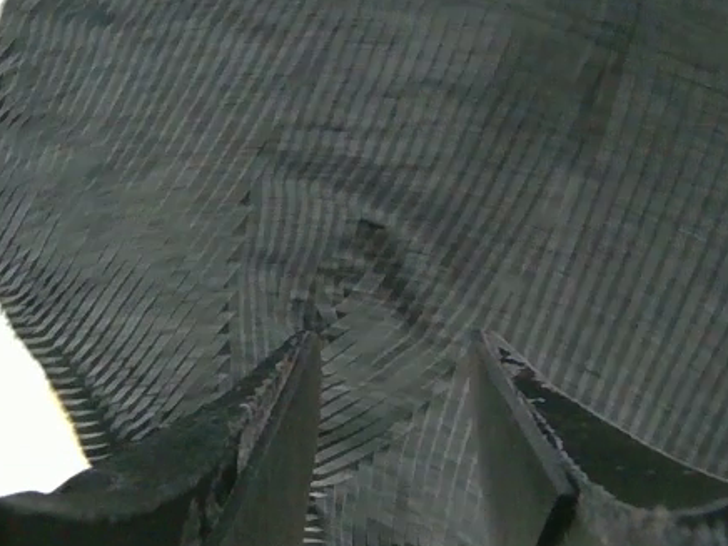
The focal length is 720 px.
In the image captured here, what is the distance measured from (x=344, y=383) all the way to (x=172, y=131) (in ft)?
0.377

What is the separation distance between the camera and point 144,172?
11.19 inches

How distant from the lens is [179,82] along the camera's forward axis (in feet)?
0.882

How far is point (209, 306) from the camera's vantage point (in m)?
0.286

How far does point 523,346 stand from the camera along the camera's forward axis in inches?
9.53

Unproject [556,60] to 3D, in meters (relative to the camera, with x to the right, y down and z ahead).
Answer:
(0.059, -0.065, 0.218)

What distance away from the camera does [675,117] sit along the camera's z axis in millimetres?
209

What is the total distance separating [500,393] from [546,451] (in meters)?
0.022

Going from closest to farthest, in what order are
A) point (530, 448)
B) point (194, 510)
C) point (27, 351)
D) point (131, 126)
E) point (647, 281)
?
point (194, 510)
point (530, 448)
point (647, 281)
point (131, 126)
point (27, 351)

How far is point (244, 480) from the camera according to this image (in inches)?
3.06

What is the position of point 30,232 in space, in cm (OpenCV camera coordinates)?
(-14.2, -1.7, 31.3)

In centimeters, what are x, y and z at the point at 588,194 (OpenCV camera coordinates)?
(7.1, -2.5, 22.3)

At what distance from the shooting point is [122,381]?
0.311 m

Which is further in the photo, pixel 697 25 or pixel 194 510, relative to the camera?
pixel 697 25

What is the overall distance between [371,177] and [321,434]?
102mm

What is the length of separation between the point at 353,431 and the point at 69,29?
0.190 m

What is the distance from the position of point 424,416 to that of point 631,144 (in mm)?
118

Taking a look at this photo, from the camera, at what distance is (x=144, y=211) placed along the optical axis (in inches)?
11.35

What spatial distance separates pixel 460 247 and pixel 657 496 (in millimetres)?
180

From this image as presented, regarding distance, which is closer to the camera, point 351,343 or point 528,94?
point 528,94

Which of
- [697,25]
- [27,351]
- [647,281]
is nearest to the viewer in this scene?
[697,25]

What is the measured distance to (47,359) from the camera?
325 mm

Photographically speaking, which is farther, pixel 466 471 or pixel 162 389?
pixel 162 389
